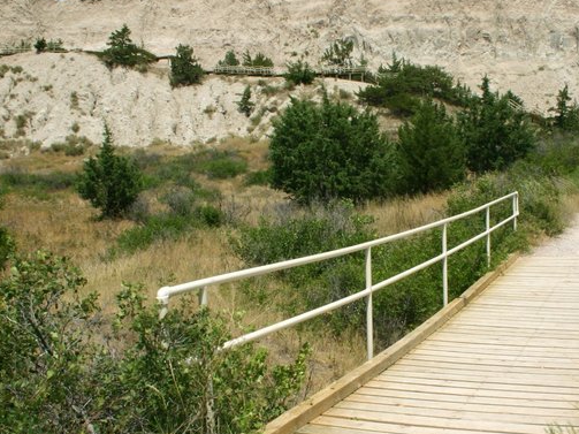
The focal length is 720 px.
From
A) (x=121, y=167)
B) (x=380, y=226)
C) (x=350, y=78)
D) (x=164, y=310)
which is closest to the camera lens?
(x=164, y=310)

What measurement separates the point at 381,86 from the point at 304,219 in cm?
4391

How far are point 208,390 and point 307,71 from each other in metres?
59.2

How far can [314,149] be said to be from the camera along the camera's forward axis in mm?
23141

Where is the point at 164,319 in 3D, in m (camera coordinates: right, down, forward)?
(-0.62, 0.51, 3.56)

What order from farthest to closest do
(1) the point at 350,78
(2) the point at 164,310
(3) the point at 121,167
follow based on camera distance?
(1) the point at 350,78, (3) the point at 121,167, (2) the point at 164,310

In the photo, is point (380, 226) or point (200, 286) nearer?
point (200, 286)

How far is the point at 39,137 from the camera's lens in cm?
5586

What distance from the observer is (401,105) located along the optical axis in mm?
52117

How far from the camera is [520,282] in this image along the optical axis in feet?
33.6

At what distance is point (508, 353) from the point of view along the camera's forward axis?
6.58 meters

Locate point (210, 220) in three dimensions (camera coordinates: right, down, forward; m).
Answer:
(-2.16, 0.10, 19.79)

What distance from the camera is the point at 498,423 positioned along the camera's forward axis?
15.4 ft

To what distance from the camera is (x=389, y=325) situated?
865 cm

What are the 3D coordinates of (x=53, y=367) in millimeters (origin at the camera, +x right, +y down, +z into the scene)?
(-996, 638, 3071)

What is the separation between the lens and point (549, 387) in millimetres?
5445

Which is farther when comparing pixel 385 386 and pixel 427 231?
pixel 427 231

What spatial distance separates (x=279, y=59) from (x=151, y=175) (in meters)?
44.5

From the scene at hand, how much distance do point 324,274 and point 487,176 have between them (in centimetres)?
902

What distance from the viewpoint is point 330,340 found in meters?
7.95

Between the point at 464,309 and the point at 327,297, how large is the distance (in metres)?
1.74

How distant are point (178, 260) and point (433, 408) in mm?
7881

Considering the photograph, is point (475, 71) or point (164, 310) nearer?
point (164, 310)
